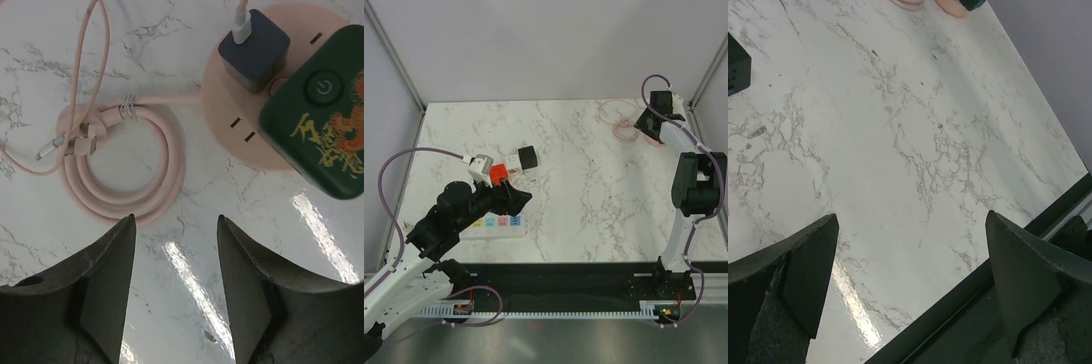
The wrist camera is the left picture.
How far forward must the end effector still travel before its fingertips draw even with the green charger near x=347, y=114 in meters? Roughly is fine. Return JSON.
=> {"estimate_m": 0.02}
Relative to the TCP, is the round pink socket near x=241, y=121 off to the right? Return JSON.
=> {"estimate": true}
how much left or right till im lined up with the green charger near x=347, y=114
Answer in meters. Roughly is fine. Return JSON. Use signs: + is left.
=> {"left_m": -0.07}
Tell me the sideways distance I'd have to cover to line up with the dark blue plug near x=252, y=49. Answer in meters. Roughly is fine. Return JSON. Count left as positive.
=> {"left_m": -0.04}
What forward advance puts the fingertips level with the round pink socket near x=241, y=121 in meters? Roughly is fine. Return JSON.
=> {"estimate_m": 0.07}
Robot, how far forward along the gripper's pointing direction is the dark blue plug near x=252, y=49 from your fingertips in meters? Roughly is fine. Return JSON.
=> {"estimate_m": 0.07}
